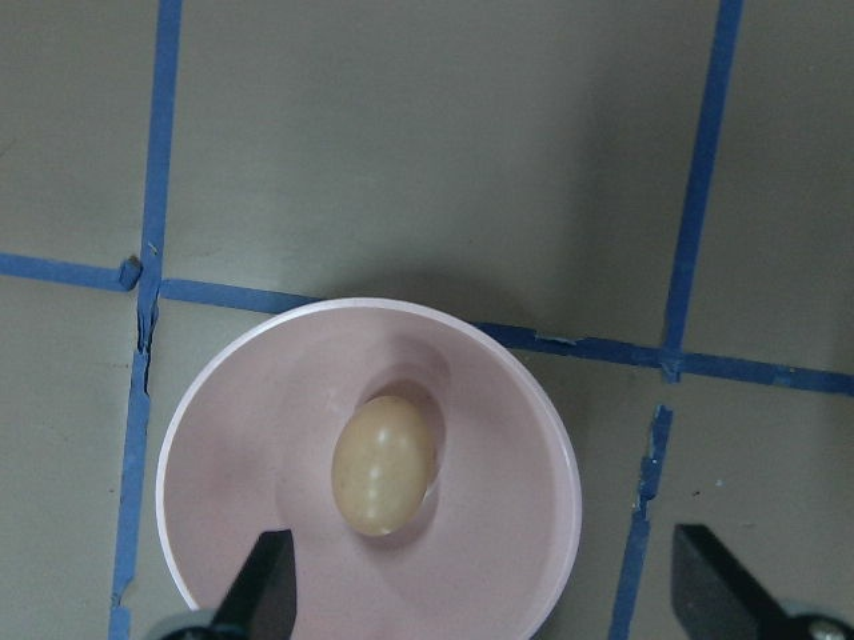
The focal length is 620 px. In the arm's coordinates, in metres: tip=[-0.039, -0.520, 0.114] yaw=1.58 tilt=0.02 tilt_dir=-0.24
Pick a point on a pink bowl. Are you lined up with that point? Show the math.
Pink bowl: at (478, 567)
Where the gripper would land: (460, 418)
Error right in the image ≈ 0.006 m
Error up in the image ≈ -0.056 m
Image right, in the arm's axes = (cos(yaw), sin(yaw)) = (cos(1.58), sin(1.58)) = (-0.009, 1.000)
Image up, in the arm's axes = (-sin(yaw), cos(yaw)) = (-1.000, -0.009)
Move = error right × image right + error up × image up = 0.006 × (-0.009, 1.000) + (-0.056) × (-1.000, -0.009) = (0.056, 0.007) m
Target = tip + move = (-0.039, -0.520) + (0.056, 0.007) = (0.017, -0.513) m
Length of the move = √(0.056² + 0.007²) = 0.056 m
Lined up (within 0.02 m)? 0.056 ≥ 0.02, so no
